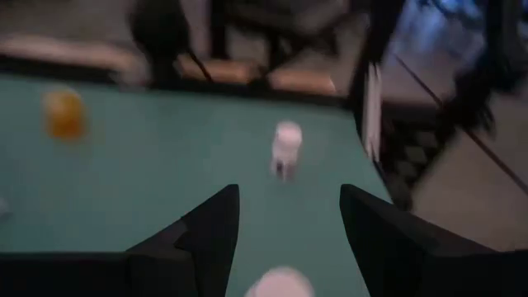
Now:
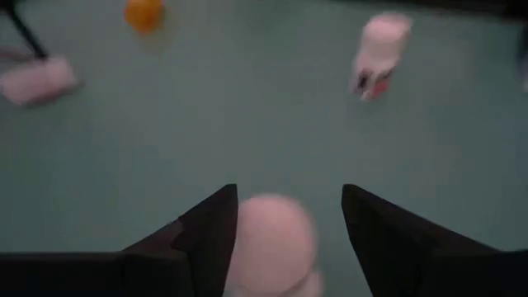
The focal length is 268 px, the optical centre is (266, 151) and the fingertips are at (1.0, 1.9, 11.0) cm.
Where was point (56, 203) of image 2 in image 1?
out of view
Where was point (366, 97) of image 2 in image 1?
[284, 177]
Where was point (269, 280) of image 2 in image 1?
out of view
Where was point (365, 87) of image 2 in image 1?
[282, 170]
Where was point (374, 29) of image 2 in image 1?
[281, 131]
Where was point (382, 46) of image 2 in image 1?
[287, 143]
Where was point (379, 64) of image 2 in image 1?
[287, 156]
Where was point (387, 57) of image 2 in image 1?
[291, 151]
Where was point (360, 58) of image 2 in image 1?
[274, 150]
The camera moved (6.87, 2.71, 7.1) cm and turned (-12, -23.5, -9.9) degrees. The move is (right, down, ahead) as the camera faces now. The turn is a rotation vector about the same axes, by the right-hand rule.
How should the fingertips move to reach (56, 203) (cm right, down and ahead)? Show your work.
Match in image 1: out of view, so can't triangulate
Depth ~ 21.7 cm
Right of the camera ~ -17.2 cm
Down from the camera ~ 4.3 cm
Offset = (right, down, depth) - fingertips = (-17.2, 4.3, 21.7) - (1.0, 1.9, 11.0) = (-18.2, 2.4, 10.7) cm
Between the fingers? no
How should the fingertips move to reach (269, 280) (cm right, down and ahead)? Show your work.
Match in image 1: out of view, so can't triangulate
Depth ~ 10.0 cm
Right of the camera = (x - centre x) * depth / focal length = (269 - 266) * 10.0 / 268 = 0.1 cm
Down from the camera = (y - centre y) * depth / focal length = (280 - 151) * 10.0 / 268 = 4.8 cm
Offset = (right, down, depth) - fingertips = (0.1, 4.8, 10.0) - (1.0, 1.9, 11.0) = (-0.9, 2.9, -1.0) cm
Between the fingers? no
